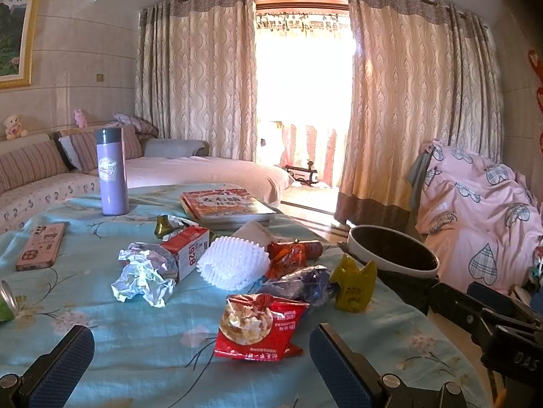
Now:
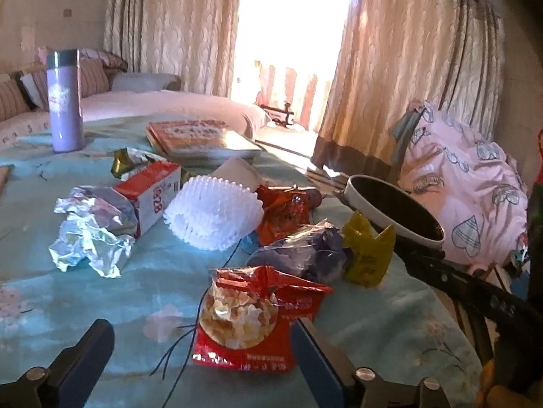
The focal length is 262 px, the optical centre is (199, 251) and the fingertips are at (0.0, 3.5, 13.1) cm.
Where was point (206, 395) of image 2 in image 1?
[223, 379]
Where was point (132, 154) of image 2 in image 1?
[171, 220]
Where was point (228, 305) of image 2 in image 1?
[238, 317]
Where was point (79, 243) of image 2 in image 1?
[135, 282]
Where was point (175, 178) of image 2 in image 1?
[205, 239]
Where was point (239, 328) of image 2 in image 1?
[246, 332]
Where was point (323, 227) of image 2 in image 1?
[313, 268]
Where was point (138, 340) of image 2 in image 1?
[178, 346]
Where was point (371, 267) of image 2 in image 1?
[357, 296]
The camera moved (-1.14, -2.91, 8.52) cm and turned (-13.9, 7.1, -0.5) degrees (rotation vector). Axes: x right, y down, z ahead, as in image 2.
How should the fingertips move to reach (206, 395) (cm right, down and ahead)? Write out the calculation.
Match in image 1: (223, 379)
Lens distortion: noticeable, but triangulation still works here
Corrected for the turn = (223, 379) rotated by (13.9, -7.1, 0.5) degrees = (189, 307)
Shift in y = 307 − 395 = -88 px
Pixels from centre = 307 − 251 = 56 px
Depth = (focal length × move down − pixels from centre × move ahead) / shift = (262 × (-2.91) − 56 × 8.52) / (-88) = (-762.42 − 477.12) / (-88) = -1239.54 / (-88) = 14.1 cm
Right of the camera ≈ 0.4 cm
Down from the camera ≈ 8.7 cm
From the fingertips = (right, down, depth) − fingertips = (0.4, 8.7, 14.1) − (0.0, 3.5, 13.1) = (0.4, 5.2, 1.0) cm
Between the fingers? no
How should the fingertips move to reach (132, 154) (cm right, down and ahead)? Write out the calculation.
Match in image 1: (171, 220)
Lens distortion: small
Corrected for the turn = (171, 220) rotated by (13.9, -7.1, 0.5) degrees = (135, 150)
Shift in y = 150 − 154 = -4 px, too small to triangulate
Depth ≈ 30.7 cm
Right of the camera ≈ -8.5 cm
Down from the camera ≈ -12.1 cm
From the fingertips = (right, down, depth) − fingertips = (-8.5, -12.1, 30.7) − (0.0, 3.5, 13.1) = (-8.5, -15.6, 17.6) cm
Between the fingers? no
